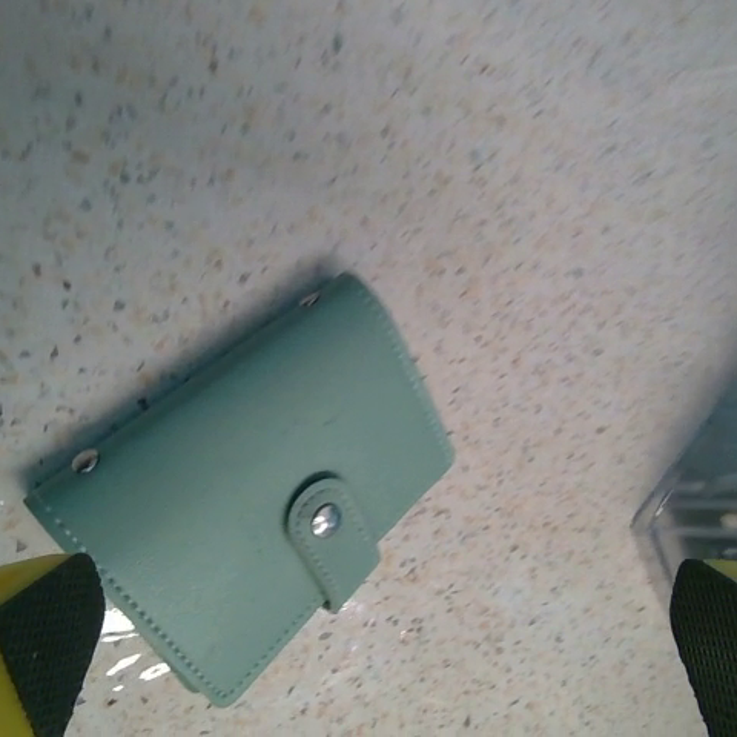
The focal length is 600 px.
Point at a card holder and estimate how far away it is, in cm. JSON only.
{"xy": [217, 515], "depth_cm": 15.4}
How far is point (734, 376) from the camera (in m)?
0.347
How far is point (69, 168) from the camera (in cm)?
14.3
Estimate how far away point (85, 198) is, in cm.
14.6
